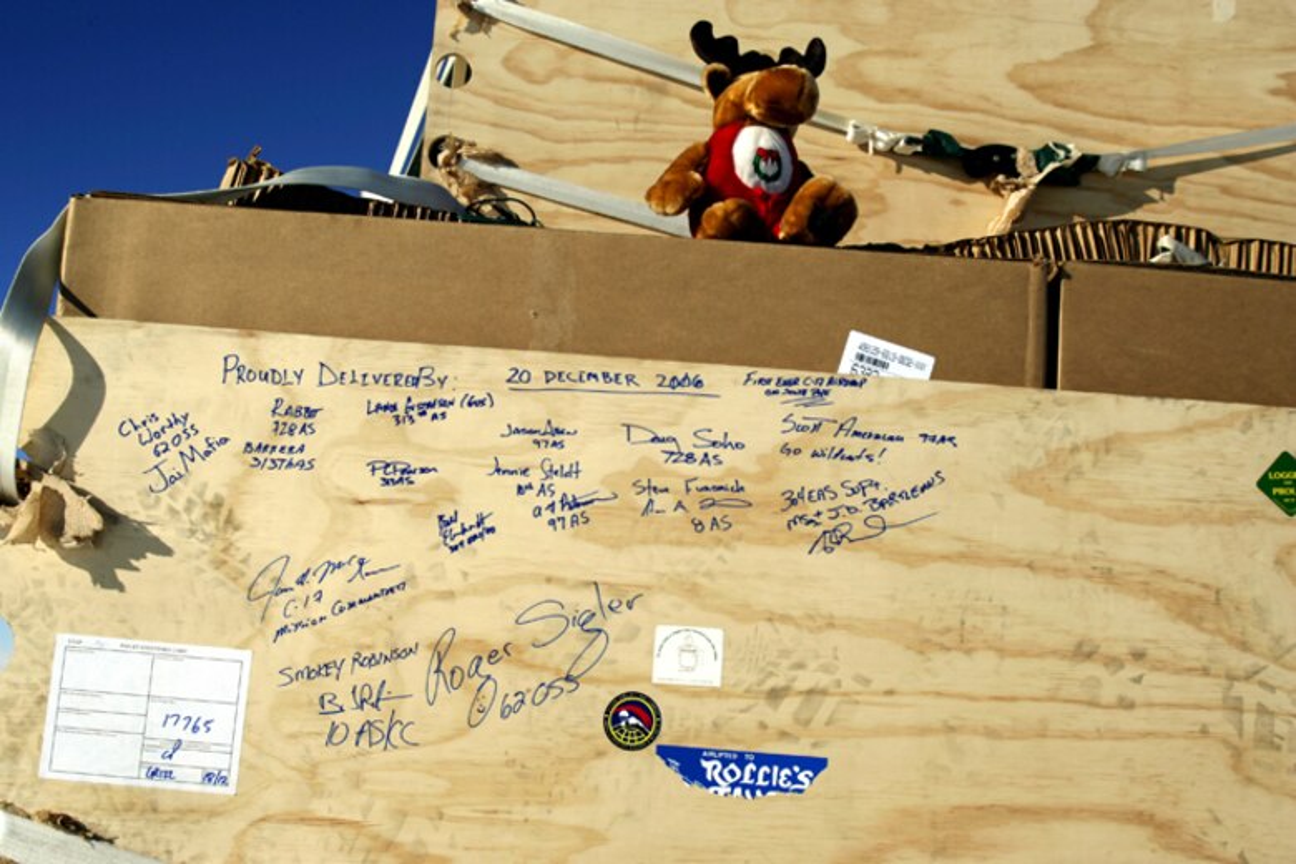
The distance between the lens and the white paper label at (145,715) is 1.64m.
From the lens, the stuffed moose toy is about 1.86m away.
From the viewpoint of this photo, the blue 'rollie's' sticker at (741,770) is 1.62m away.
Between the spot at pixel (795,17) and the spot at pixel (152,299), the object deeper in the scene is the spot at pixel (795,17).
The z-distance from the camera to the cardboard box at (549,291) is 1.70m.
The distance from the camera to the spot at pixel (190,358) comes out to 1.68m.
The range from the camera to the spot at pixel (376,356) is 1.68m.
